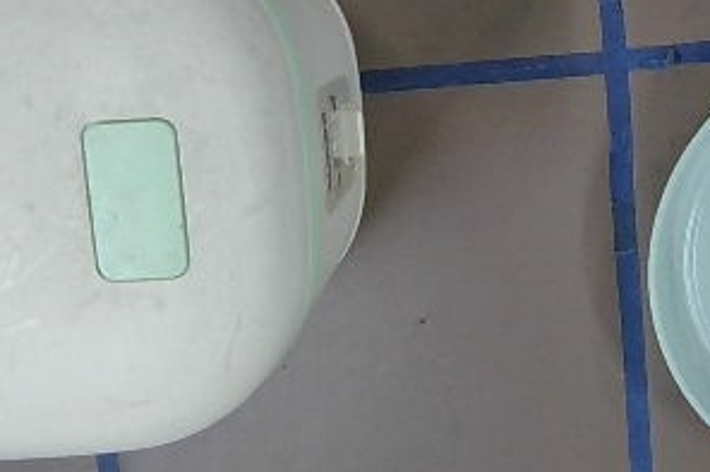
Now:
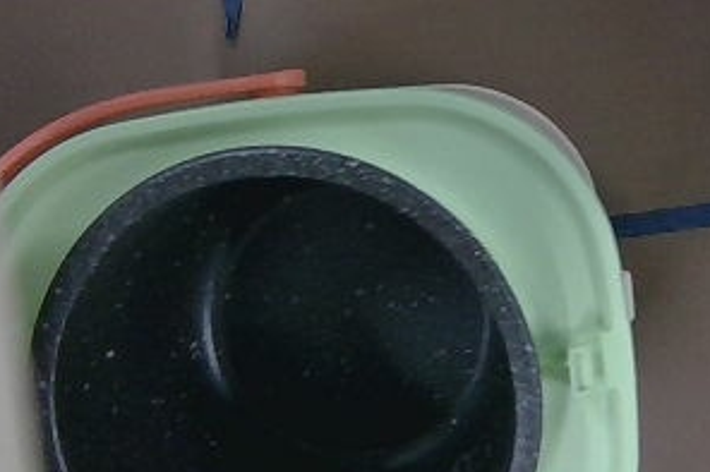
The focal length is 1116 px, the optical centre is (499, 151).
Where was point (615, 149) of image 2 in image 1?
[387, 6]
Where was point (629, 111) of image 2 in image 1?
out of view
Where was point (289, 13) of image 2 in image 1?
out of view
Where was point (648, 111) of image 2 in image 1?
out of view
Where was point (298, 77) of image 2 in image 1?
out of view
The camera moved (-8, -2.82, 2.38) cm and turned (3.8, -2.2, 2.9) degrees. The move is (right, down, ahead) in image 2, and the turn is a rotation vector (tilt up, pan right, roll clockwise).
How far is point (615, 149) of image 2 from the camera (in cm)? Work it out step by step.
Match in image 1: (387, 6)
Lens distortion: small
Corrected for the turn = (387, 6) rotated by (-3.8, 2.2, -2.9) degrees = (425, 86)
Disparity in x = 425 − 615 = -190 px
Pixels from centre = 425 − 499 = -74 px
Depth = (focal length × move right − pixels from centre × move ahead) ÷ disparity = (1116 × (-8) − (-74) × 2.38) ÷ (-190) = (-8928 − (-176.12)) ÷ (-190) = -8751.88 ÷ (-190) = 46.1 cm
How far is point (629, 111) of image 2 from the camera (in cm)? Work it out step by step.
Match in image 1: out of view, so can't triangulate
Depth ≈ 46.2 cm
